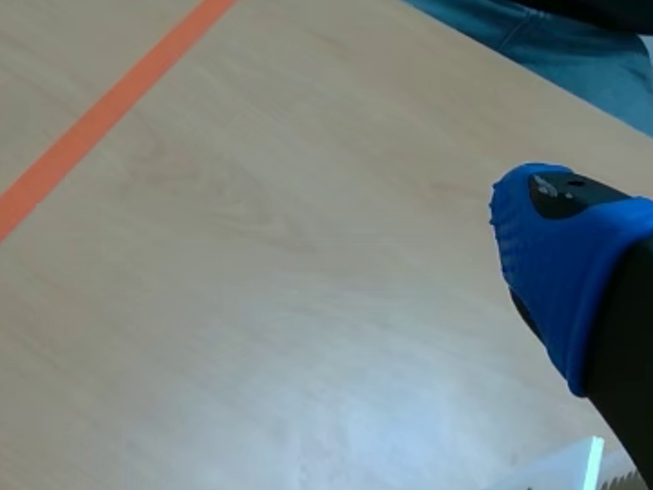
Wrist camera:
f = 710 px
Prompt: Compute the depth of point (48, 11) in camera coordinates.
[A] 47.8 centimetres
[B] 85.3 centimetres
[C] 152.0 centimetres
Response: A

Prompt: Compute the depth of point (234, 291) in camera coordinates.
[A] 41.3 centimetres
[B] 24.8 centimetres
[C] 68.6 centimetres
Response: A

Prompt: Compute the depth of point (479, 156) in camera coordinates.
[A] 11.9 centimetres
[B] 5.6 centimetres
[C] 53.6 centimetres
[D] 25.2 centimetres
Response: C

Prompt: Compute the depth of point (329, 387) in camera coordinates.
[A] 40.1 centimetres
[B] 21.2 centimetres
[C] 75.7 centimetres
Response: A

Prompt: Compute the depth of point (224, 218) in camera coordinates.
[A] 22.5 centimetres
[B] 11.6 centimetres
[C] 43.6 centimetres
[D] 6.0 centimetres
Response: C

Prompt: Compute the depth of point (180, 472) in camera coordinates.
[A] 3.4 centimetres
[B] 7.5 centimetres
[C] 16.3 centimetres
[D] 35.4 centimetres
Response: D

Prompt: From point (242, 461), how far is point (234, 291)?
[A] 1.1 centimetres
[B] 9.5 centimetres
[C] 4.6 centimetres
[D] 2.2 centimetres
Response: B

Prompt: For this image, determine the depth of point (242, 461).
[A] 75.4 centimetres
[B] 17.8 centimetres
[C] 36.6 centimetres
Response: C

